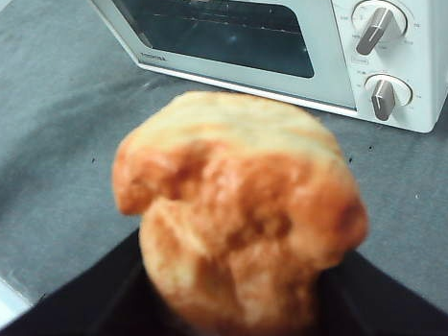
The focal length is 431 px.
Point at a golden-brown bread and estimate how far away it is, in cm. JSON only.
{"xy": [240, 209], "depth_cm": 7.7}
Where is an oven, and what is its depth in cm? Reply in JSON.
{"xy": [317, 8], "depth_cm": 31.1}
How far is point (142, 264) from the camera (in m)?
0.087
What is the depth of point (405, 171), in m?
0.382
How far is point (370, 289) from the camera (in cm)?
7.7
